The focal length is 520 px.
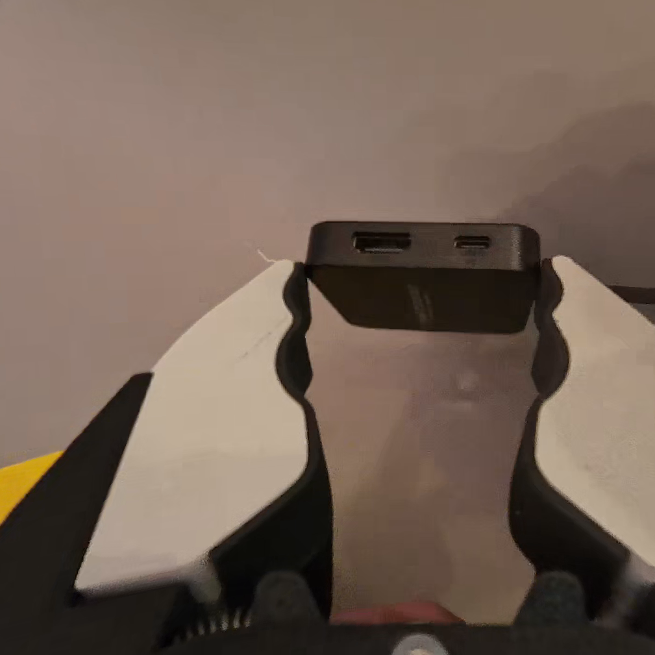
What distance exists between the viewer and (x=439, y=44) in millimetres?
196

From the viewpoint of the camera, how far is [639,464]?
0.067m

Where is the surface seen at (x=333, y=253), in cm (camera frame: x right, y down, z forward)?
(0.3, -1.9, 13.2)

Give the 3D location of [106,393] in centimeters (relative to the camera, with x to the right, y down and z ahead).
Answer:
(-10.1, 3.1, 27.8)

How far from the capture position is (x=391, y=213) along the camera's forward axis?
8.35 inches

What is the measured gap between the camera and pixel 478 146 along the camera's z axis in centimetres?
19.5

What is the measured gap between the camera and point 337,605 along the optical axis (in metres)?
0.245

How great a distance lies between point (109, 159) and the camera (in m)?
0.260

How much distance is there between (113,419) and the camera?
0.292ft

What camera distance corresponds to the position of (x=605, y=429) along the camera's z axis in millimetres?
73

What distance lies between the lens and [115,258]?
0.266 m

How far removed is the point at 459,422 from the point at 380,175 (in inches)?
4.21

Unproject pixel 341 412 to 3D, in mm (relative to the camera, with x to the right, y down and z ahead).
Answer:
(9, 37, 232)
